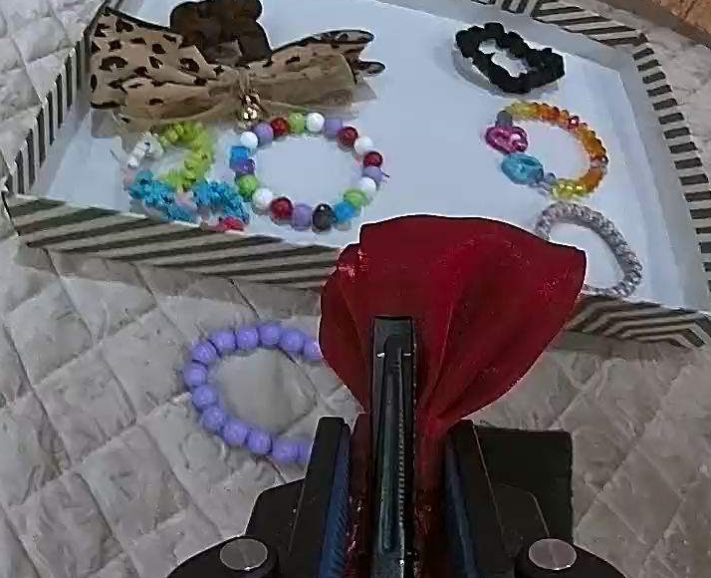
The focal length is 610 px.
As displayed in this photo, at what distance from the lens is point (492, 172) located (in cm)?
30.9

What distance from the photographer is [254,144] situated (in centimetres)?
27.9

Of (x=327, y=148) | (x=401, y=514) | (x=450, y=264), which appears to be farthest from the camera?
(x=327, y=148)

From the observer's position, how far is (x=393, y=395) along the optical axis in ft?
0.366

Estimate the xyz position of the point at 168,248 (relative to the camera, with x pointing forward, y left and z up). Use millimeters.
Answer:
(230, 72, 16)

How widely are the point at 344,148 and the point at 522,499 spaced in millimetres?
231

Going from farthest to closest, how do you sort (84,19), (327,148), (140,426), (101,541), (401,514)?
(84,19)
(327,148)
(140,426)
(101,541)
(401,514)

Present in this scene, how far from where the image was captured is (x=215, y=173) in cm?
27.3

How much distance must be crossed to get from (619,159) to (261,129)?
0.211 meters

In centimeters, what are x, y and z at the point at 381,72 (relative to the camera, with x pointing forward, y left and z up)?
(33.0, -1.4, 12.1)

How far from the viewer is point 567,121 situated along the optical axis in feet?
1.113

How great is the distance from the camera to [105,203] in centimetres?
25.4

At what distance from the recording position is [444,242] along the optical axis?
0.400 feet

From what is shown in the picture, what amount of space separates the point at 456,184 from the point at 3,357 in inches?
8.70

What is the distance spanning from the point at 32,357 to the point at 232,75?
0.157 m

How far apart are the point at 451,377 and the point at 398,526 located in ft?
0.104

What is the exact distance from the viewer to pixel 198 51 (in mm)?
266

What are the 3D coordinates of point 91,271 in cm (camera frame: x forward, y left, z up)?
(23.9, 11.0, 0.7)

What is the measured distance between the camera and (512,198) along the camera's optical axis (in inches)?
11.90

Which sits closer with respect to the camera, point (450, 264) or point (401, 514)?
point (401, 514)

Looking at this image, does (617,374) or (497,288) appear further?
(617,374)

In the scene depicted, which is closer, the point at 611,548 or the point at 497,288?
the point at 497,288

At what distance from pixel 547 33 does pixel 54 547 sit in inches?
15.79
